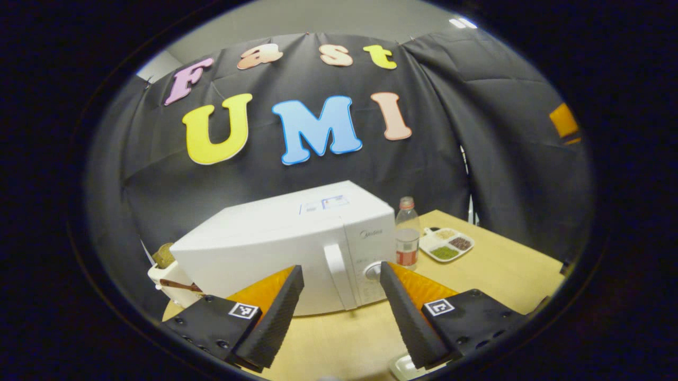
Which is nearer to the camera, would you say: the divided tray at (447, 244) or the dial at (374, 271)?
Answer:
dial
Point (252, 112) to the divided tray at (447, 244), how far? I need it in centimetres. Digits only.
Answer:
93.4
I'm wondering how far the dial at (374, 271) is from the microwave at (275, 238). I need it in centimetres. Digits only.
Answer:
17.1
